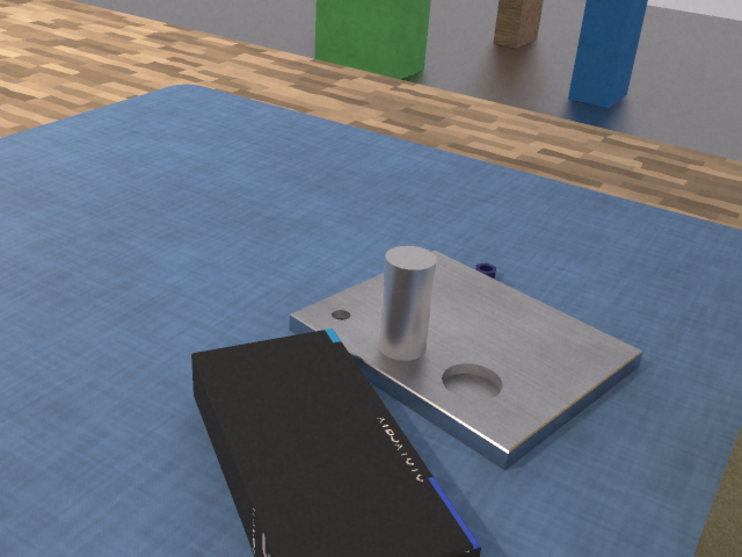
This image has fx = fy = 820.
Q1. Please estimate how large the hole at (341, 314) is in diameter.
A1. 0.8 centimeters

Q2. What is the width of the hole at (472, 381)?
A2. 2.3 centimeters

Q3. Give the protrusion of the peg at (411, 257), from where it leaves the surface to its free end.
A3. 4.0 centimeters

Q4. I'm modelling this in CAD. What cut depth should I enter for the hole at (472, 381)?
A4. 0.5 centimeters

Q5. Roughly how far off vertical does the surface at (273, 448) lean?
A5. 90 degrees

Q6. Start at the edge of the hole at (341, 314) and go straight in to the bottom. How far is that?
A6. 0.4 centimeters

